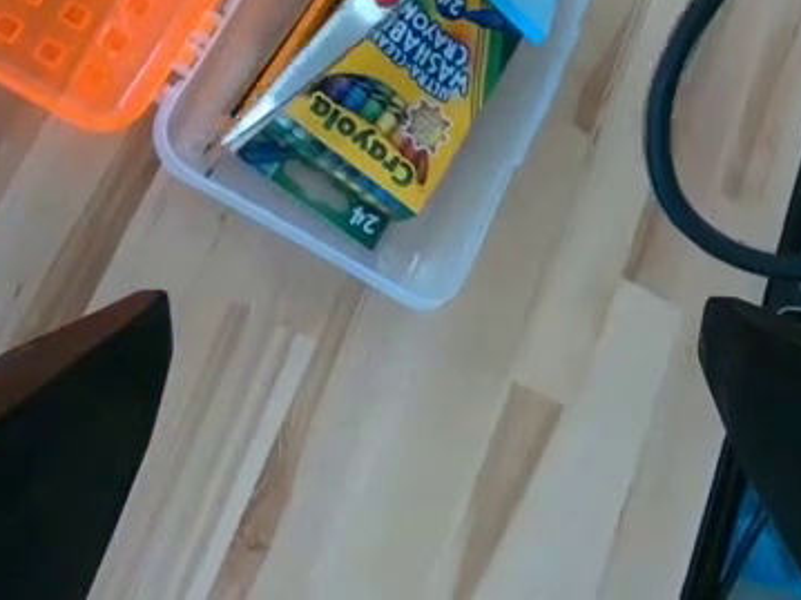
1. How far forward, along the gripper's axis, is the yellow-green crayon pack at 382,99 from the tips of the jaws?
Approx. 18.6 centimetres
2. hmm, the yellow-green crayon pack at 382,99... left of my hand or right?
Left
